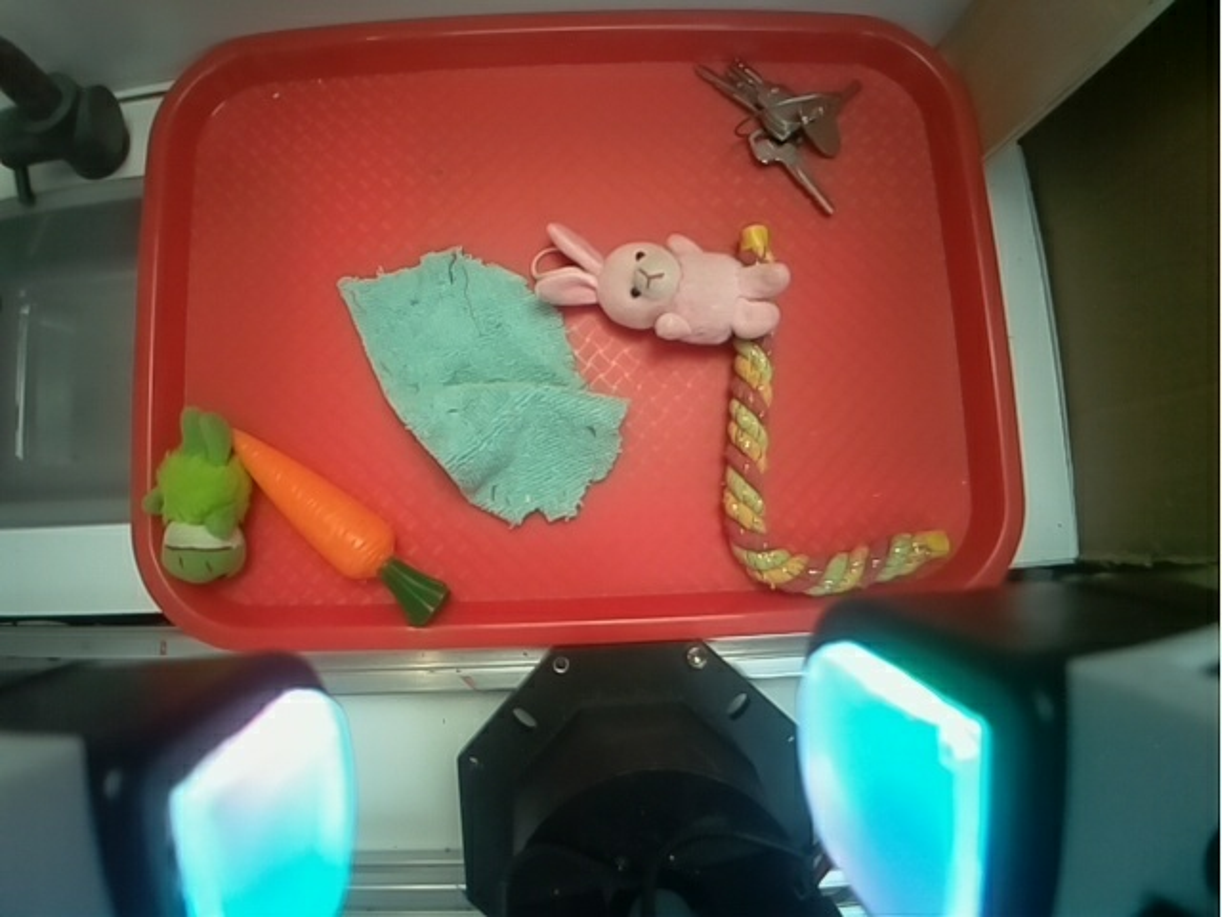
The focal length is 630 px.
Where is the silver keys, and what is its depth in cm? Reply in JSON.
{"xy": [778, 113], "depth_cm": 30.5}
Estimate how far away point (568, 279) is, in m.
0.288
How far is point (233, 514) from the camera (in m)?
0.275
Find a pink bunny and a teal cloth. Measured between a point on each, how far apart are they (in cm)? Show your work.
Pink bunny: at (667, 287), depth ~ 26.7 cm
Teal cloth: at (487, 383), depth ~ 29.0 cm
Difference in the image plane ~ 8.8 cm
Depth difference = 29.0 - 26.7 = 2.3 cm
Distance = sqrt(difference in the image plane**2 + depth difference**2) = sqrt(8.8**2 + 2.3**2) = 9.1 cm
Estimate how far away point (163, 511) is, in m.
0.274
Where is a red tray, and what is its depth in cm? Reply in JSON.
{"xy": [575, 79], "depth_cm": 31.5}
